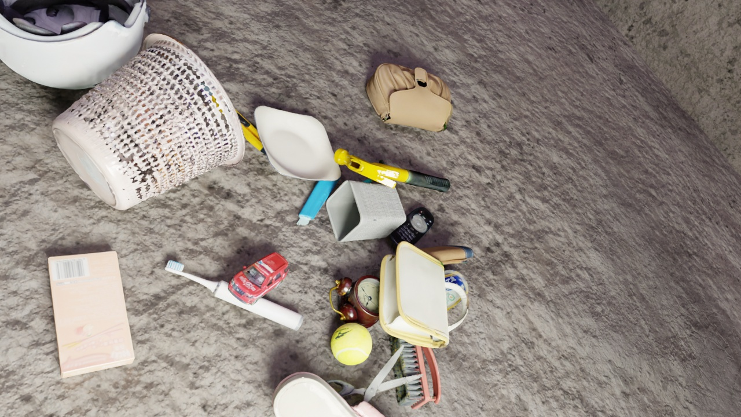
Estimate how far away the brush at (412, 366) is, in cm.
89.1
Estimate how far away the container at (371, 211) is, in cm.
98.7
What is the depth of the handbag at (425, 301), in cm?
90.6
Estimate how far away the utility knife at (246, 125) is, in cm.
98.5
